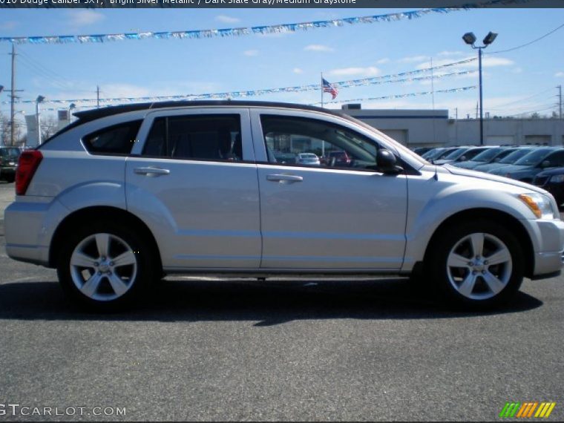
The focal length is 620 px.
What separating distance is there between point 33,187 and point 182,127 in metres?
1.45

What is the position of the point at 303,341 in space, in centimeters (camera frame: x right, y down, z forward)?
(17, 102, 484)

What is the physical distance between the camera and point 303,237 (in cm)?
554

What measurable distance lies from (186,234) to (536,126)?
64433 millimetres

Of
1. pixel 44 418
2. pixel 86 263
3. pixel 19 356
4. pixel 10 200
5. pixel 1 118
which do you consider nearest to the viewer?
pixel 44 418

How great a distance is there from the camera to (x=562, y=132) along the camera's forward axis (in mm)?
62988

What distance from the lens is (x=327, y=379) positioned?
4055 mm

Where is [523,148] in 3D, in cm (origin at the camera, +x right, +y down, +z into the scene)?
(798, -210, 2055)

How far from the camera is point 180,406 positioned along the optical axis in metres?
3.63

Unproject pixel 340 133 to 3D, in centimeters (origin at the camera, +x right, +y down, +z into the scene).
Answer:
(55, -73, 581)

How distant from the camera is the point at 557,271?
573 cm

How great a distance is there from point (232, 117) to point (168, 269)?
5.00 ft

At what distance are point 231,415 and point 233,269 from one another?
222cm

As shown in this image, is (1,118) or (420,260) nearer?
(420,260)

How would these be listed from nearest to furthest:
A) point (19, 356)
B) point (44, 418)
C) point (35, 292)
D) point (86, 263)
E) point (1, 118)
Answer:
point (44, 418) → point (19, 356) → point (86, 263) → point (35, 292) → point (1, 118)

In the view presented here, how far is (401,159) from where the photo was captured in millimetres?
5660

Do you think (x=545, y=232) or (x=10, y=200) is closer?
(x=545, y=232)

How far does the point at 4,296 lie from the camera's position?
6.38 meters

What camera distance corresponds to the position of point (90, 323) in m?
5.34

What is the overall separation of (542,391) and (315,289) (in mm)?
3229

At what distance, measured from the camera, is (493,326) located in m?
5.22

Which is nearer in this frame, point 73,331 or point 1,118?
point 73,331

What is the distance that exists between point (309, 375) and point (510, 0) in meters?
10.7
